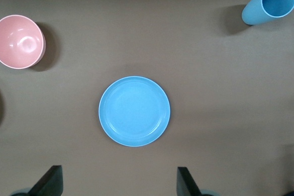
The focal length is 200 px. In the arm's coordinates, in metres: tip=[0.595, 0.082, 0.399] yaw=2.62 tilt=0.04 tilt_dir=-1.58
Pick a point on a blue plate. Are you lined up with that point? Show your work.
Blue plate: pixel (134, 111)
Spot straight below the gripper: (132, 110)
Gap right in the image ≈ 0.005 m
Gap up in the image ≈ -0.001 m
Image right, in the arm's axes = (cos(yaw), sin(yaw)) = (cos(2.62), sin(2.62)) = (-0.867, 0.498)
Image up, in the arm's axes = (-sin(yaw), cos(yaw)) = (-0.498, -0.867)
Move = gap right × image right + gap up × image up = 0.005 × (-0.867, 0.498) + (-0.001) × (-0.498, -0.867) = (-0.004, 0.003) m
New position = tip + move = (0.595, 0.082) + (-0.004, 0.003) = (0.591, 0.085) m
Distance to move = √((-0.004)² + 0.003²) = 0.005 m
Lined up (within 0.02 m)? 0.005 < 0.02, so yes
